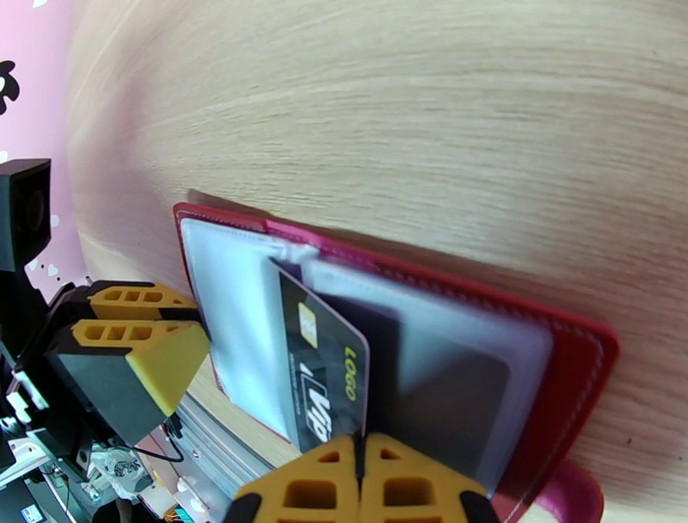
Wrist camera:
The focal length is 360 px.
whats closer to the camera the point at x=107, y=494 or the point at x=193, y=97 point at x=193, y=97
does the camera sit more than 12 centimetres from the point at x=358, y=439 no
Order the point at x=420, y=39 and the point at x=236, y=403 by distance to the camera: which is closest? point at x=420, y=39
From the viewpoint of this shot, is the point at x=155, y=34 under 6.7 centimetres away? no
